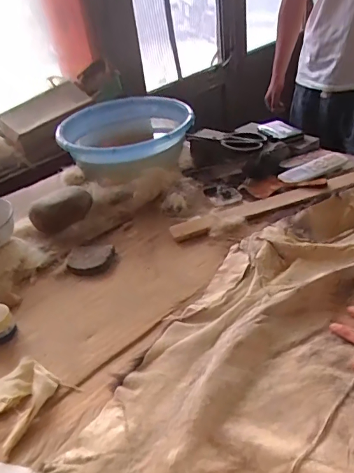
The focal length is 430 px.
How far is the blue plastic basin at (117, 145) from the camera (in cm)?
107.1
